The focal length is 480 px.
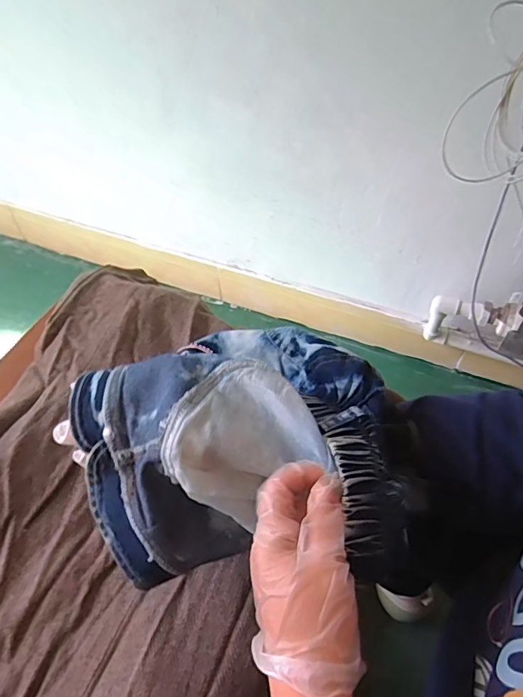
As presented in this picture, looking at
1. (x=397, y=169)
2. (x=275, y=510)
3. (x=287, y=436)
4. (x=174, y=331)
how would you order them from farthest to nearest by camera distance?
(x=397, y=169)
(x=174, y=331)
(x=287, y=436)
(x=275, y=510)

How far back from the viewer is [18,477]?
510 millimetres

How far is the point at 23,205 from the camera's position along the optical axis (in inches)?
53.92

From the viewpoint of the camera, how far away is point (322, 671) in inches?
9.72

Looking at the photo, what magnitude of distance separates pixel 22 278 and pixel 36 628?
1.12 metres

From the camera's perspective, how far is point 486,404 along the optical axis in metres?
0.37

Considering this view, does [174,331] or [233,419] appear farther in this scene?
[174,331]

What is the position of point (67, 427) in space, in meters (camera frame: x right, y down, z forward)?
(-0.152, 0.065, 0.390)

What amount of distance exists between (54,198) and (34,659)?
112.8cm

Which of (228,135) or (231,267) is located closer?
(228,135)

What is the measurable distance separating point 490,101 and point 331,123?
345 mm

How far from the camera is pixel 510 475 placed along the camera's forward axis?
1.141 ft

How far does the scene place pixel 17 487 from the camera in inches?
19.80

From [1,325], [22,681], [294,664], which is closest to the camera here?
[294,664]

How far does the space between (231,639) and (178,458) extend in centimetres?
20.9

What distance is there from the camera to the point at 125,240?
49.37 inches

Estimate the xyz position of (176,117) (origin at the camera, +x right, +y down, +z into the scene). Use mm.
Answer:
(-154, -423, 961)

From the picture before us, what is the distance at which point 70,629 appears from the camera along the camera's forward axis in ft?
1.43

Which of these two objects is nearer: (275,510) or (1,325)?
(275,510)

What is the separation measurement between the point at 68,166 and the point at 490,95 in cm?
98.1

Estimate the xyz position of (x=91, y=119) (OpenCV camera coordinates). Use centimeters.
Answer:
(-34.4, -46.3, 107.6)

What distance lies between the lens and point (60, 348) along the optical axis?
0.64 meters

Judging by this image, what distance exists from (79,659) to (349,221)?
817 mm
